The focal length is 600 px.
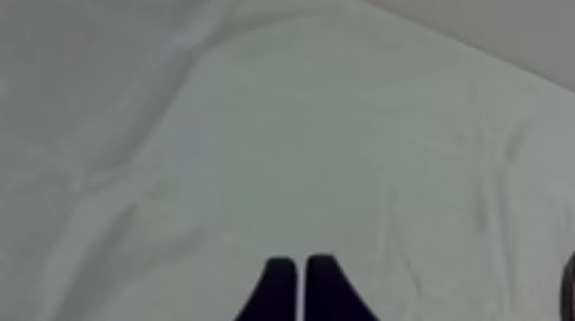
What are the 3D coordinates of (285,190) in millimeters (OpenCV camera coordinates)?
(-2, 20, 402)

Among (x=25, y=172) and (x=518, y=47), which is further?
(x=518, y=47)

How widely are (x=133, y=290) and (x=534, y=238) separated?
1.013 feet

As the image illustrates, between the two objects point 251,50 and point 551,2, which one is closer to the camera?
point 251,50

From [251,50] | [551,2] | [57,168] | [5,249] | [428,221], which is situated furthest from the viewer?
[551,2]

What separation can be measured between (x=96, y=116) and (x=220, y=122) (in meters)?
0.090

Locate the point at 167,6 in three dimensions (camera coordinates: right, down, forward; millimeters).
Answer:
(-109, -139, 524)

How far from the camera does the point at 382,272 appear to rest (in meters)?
0.376

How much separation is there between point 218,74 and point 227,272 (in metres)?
0.189

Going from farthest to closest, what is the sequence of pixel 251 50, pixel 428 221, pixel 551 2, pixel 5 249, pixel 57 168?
pixel 551 2 → pixel 251 50 → pixel 428 221 → pixel 57 168 → pixel 5 249

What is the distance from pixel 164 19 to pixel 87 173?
19.6cm

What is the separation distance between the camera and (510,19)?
638mm

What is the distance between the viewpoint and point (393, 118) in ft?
1.651

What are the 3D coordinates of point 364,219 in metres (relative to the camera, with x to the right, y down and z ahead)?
(0.052, 0.041, 0.404)

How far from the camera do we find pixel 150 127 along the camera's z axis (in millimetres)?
407

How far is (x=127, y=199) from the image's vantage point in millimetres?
356

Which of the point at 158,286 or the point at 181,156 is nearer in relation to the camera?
the point at 158,286

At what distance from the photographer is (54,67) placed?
0.423 meters

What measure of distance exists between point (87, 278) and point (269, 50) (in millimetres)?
282

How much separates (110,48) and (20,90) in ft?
0.294

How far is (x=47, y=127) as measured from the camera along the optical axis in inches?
14.90

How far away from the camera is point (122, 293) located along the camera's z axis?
12.09 inches

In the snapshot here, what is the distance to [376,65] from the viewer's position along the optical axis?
0.555m
